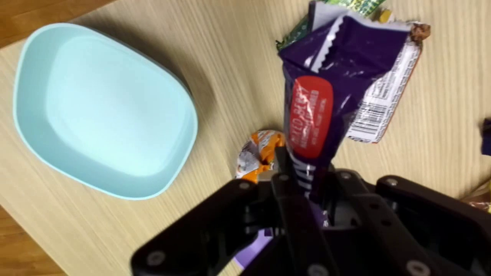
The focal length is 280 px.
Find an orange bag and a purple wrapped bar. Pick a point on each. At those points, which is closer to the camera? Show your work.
Orange bag: pixel (261, 157), depth ≈ 28.7 cm
Purple wrapped bar: pixel (326, 88), depth ≈ 11.4 cm
Compare the depths: 11.4 < 28.7
Closer: purple wrapped bar
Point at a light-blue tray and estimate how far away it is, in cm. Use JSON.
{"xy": [107, 111], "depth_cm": 32.6}
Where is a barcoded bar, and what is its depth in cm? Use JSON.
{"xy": [378, 103], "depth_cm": 26.4}
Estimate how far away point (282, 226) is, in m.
0.092
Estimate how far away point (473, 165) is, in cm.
31.3
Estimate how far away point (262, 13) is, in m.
0.262
